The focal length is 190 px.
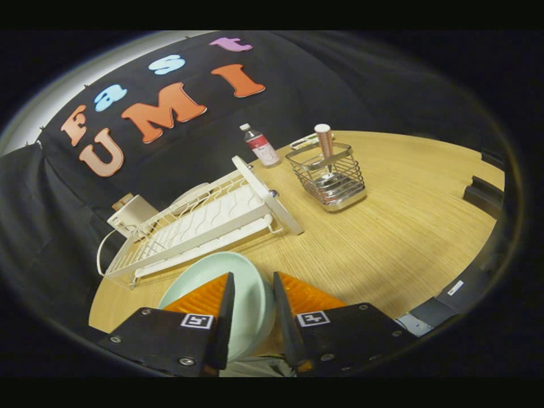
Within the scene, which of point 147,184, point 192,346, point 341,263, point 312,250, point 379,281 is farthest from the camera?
point 147,184

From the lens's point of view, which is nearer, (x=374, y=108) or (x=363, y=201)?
(x=363, y=201)

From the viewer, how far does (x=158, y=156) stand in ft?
2.254

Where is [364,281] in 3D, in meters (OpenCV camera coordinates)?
(0.087, 0.077, 0.139)

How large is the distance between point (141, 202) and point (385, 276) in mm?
772

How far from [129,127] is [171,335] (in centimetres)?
90.9

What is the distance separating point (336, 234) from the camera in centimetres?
20.6

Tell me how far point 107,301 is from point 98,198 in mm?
747

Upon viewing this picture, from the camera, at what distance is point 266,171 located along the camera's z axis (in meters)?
0.525

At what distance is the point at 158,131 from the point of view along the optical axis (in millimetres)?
630

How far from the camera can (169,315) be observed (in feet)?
0.205

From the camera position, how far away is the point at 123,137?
590 mm

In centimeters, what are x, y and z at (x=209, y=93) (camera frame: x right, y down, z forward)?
(-23.1, -52.7, 60.5)

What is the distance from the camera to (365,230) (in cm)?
18.8

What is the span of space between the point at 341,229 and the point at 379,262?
7.1cm

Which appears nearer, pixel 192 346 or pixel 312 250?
pixel 192 346

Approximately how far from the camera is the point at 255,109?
26.98 inches
